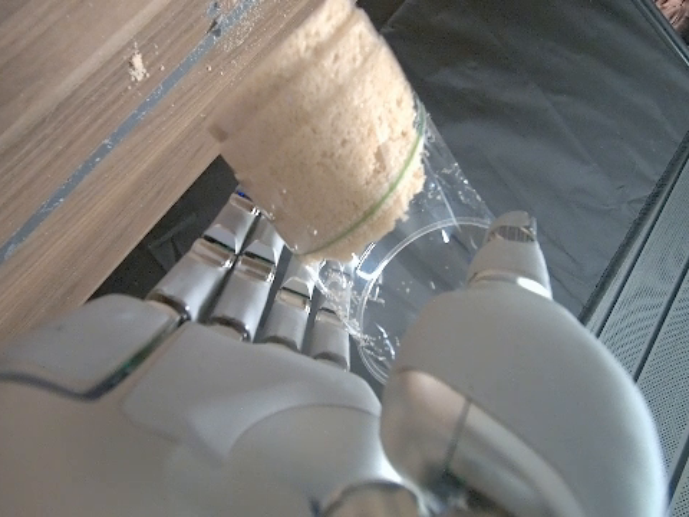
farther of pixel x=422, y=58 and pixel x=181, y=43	pixel x=422, y=58
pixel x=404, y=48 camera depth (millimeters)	701
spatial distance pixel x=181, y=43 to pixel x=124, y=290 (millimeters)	400
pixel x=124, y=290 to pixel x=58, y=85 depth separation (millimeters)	319
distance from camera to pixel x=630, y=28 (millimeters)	893
